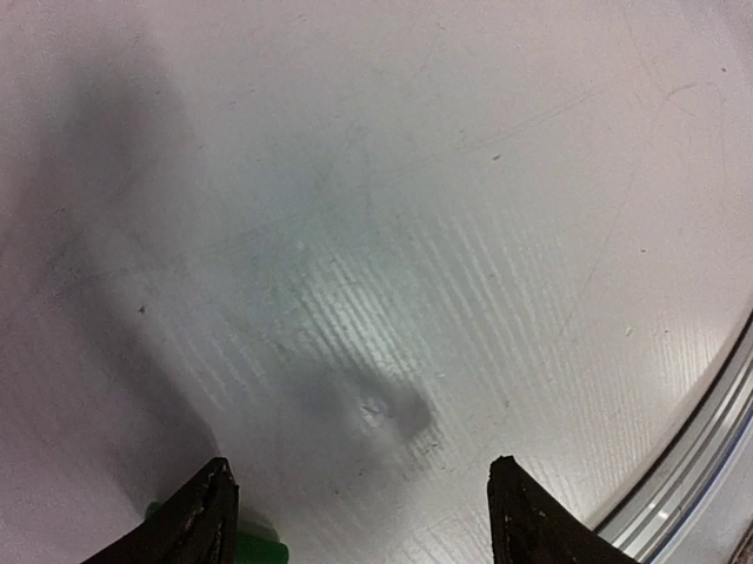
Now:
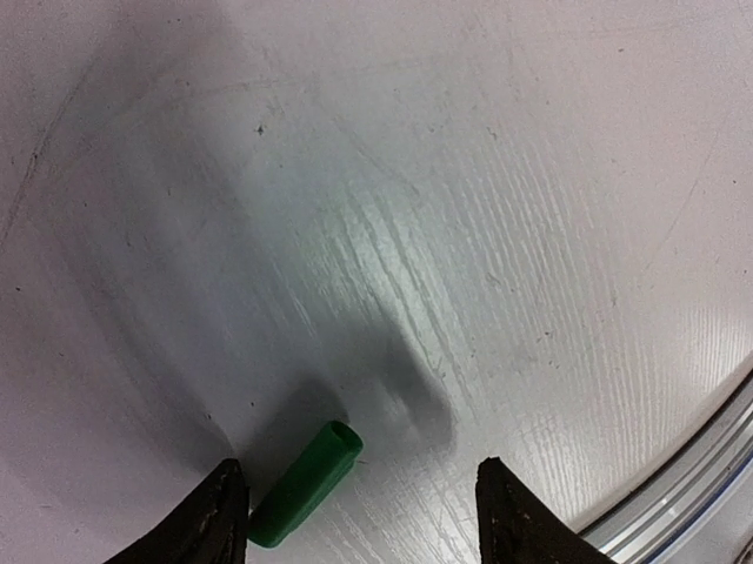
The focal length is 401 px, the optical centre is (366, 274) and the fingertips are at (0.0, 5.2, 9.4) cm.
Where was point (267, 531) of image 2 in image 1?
out of view
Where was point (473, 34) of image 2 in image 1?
[327, 185]
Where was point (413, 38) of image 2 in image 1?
[267, 202]
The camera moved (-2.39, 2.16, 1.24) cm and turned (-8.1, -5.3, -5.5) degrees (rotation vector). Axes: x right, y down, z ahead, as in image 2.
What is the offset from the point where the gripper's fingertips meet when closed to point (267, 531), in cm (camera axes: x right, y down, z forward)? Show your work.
In image 1: out of view, so can't triangulate
Depth ≈ 9.2 cm
Right of the camera ≈ -2.7 cm
Down from the camera ≈ 7.0 cm
From the fingertips = (right, down, depth) - fingertips = (-2.7, 7.0, 9.2) - (0.0, 5.2, 9.4) = (-2.7, 1.8, -0.2) cm
If I closed now, would that point be between the fingertips? maybe
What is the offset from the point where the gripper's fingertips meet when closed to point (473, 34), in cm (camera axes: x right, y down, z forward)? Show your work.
In image 1: (327, 185)
Lens distortion: too large to triangulate
Depth ≈ 8.3 cm
Right of the camera ≈ 2.6 cm
Down from the camera ≈ -5.9 cm
From the fingertips = (right, down, depth) - fingertips = (2.6, -5.9, 8.3) - (0.0, 5.2, 9.4) = (2.6, -11.1, -1.1) cm
If I closed now, would that point be between the fingertips? no
